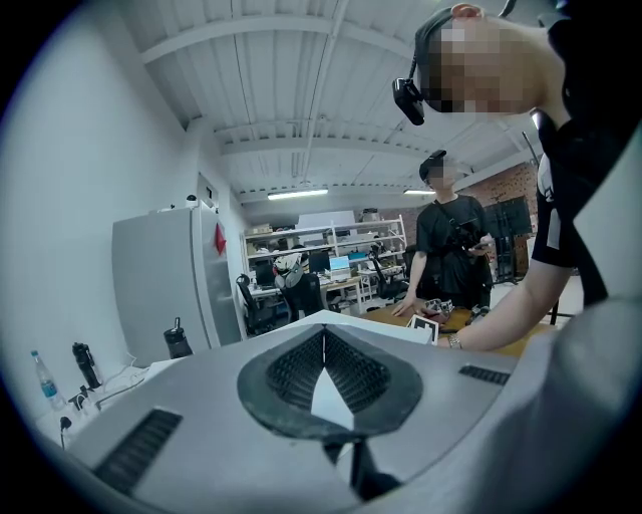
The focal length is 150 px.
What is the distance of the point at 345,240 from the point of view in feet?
12.500

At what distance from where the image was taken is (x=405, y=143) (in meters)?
2.098

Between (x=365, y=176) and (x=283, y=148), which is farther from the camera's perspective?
(x=365, y=176)

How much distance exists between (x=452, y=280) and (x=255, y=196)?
3708 mm

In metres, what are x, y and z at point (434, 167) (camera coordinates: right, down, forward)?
(0.706, -0.530, 0.742)

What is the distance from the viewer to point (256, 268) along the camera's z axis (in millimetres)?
2827

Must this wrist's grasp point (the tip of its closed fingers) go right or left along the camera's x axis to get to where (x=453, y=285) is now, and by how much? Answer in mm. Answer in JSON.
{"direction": "right", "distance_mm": 833}

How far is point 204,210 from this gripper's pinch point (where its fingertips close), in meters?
0.801

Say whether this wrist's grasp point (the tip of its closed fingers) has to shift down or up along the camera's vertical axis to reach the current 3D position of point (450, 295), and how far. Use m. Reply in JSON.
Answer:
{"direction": "down", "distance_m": 0.230}

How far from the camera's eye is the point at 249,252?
3.068 meters

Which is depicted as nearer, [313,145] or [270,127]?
[270,127]

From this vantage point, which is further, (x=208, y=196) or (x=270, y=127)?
(x=270, y=127)

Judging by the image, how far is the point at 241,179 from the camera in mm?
2620

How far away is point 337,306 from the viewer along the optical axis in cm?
167.7

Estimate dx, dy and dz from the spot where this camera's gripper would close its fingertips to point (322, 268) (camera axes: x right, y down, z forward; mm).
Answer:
(10, 268, 2814)

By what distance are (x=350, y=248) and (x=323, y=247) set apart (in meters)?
0.904

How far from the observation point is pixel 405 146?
2.185 metres

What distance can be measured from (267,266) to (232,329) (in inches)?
85.41

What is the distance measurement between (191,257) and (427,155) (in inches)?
148.44

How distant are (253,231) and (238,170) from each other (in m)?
1.248

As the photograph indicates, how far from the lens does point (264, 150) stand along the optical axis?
69.00 inches

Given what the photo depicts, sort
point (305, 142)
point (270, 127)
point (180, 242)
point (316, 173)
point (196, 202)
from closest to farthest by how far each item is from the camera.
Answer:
point (180, 242)
point (196, 202)
point (270, 127)
point (305, 142)
point (316, 173)

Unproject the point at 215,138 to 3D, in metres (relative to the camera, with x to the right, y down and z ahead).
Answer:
(-1.326, -1.423, 1.389)

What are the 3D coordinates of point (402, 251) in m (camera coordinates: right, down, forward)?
(2.084, -0.014, 3.623)

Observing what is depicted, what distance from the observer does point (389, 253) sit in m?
3.689

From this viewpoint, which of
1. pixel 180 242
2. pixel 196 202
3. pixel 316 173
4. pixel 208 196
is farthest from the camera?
pixel 316 173

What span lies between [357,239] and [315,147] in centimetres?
250.9
